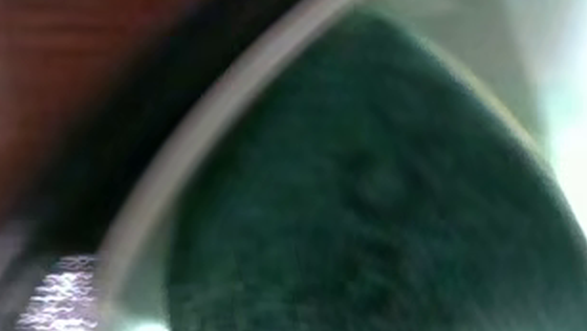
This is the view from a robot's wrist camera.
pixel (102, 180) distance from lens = 8.9 centimetres.
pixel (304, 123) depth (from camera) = 8.5 centimetres.
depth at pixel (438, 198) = 8.6 centimetres.
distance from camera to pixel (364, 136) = 8.5 centimetres.
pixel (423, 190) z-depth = 8.6 centimetres.
